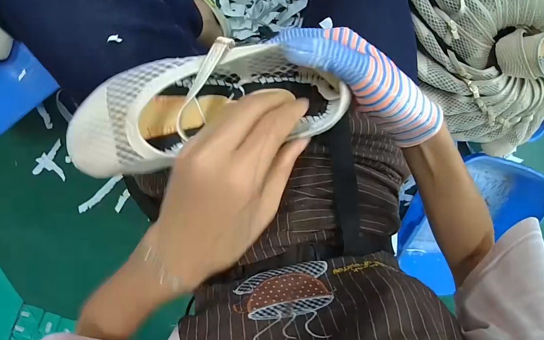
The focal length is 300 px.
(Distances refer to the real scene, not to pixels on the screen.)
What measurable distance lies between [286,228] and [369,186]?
11.9 centimetres

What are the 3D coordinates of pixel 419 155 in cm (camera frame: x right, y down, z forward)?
(13.1, -1.6, 24.7)

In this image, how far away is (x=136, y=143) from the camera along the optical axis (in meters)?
0.208

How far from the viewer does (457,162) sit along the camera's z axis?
0.758 ft

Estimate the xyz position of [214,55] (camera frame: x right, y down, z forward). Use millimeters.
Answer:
(-39, -82, 201)

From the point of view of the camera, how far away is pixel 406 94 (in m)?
0.197

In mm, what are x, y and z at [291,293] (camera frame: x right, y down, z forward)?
(17, 101, 235)

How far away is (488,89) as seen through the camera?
0.401 m

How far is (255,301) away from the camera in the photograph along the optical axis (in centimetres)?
22.6

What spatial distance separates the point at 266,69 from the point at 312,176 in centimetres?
12.6

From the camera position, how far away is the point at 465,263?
0.288 meters

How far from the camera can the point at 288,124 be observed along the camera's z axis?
182 mm

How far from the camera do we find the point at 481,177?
810 millimetres

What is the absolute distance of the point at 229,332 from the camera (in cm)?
20.0
